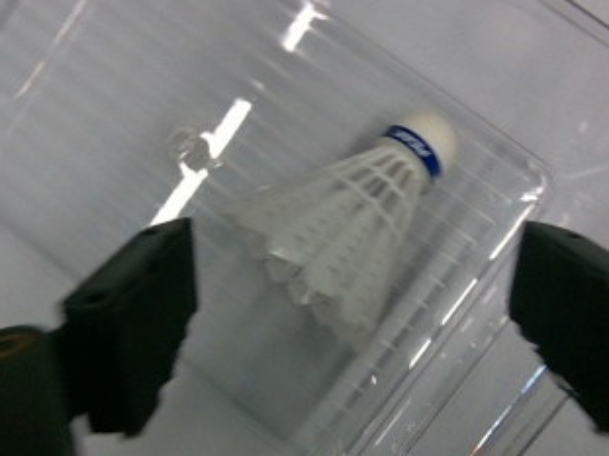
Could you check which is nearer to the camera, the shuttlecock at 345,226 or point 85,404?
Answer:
point 85,404
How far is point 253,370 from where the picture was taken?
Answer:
The camera is 17.2 cm from point 253,370.
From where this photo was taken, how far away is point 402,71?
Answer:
16.7 cm from the camera.
